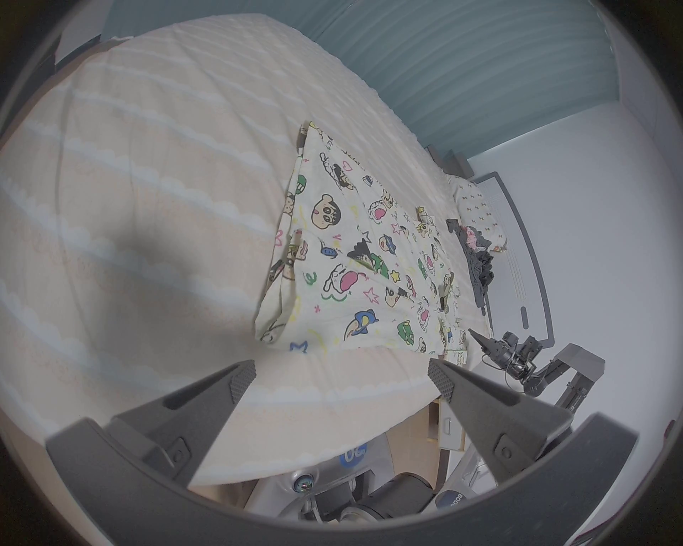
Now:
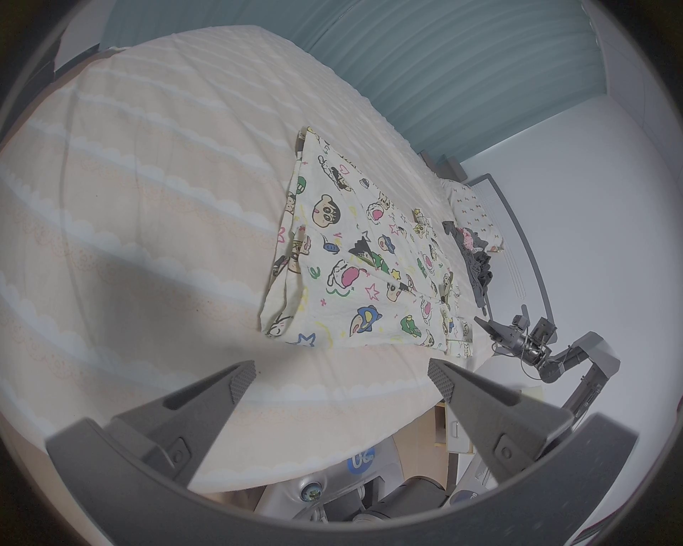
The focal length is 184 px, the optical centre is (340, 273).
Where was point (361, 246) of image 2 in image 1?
[360, 249]
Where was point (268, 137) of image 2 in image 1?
[268, 132]
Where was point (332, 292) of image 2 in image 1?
[327, 298]
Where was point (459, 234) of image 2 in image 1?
[462, 233]
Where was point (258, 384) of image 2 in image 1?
[253, 387]
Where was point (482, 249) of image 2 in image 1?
[485, 248]
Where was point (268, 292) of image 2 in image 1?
[264, 298]
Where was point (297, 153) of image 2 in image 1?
[298, 149]
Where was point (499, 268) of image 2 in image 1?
[501, 269]
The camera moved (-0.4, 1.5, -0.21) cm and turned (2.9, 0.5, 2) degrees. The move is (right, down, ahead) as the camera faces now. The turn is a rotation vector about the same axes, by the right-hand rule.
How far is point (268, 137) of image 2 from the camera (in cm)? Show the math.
Same point in image 1: (268, 132)
Lens distortion: too large to triangulate
Depth by eye ≈ 21.6 cm
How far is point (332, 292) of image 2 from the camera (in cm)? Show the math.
Same point in image 1: (327, 298)
Lens distortion: small
With the camera's turn undone = (327, 298) rotated by (-2.9, -0.5, -2) degrees = (326, 308)
Parallax in y = 308 - 292 = 16 px
Pixels from centre = 308 - 273 = 35 px
Depth = (focal length * move down - pixels from centre * move ahead) / parallax = (184 * 1.5 - 35 * (-0.21)) / 16 = (276 - (-7.35)) / 16 = 283.35 / 16 = 17.7 cm
